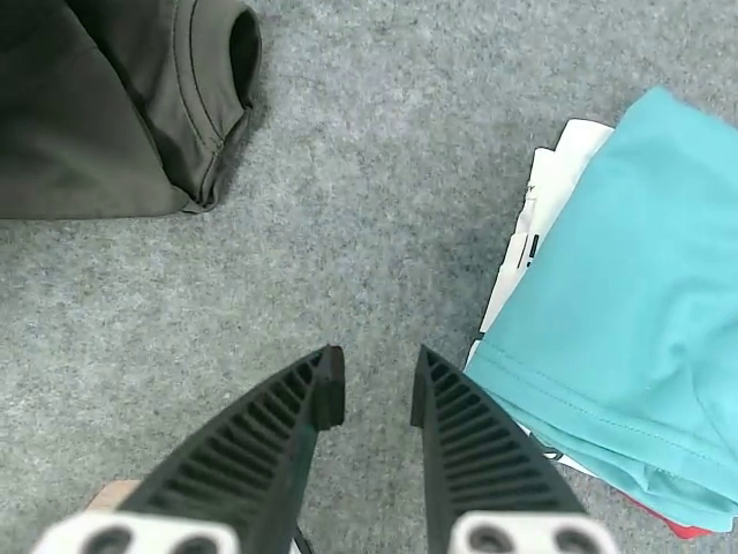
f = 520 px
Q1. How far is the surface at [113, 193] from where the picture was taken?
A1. 24.7 centimetres

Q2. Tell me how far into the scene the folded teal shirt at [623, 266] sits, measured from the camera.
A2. 23.6 centimetres

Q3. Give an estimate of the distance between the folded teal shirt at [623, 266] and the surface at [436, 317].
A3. 9.1 centimetres

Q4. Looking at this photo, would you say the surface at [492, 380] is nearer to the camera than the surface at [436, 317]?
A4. yes

